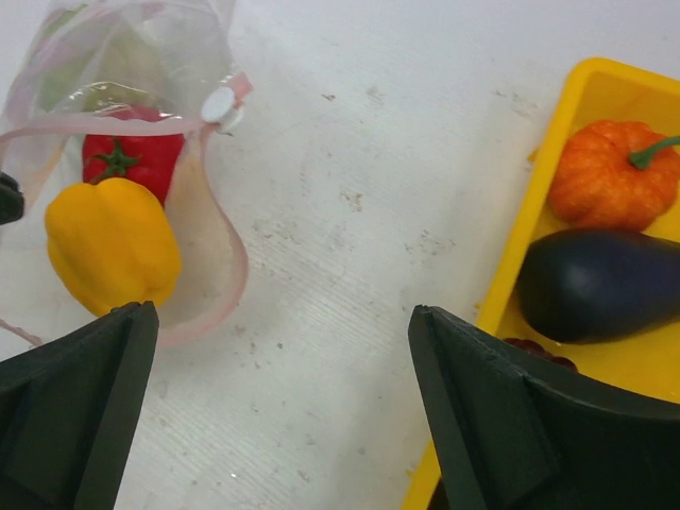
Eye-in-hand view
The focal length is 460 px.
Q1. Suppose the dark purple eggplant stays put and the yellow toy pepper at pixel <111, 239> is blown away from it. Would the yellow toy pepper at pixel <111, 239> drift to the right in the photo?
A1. no

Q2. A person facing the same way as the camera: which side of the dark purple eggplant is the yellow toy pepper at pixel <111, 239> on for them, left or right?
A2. left

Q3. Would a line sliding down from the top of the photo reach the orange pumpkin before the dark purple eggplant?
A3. yes

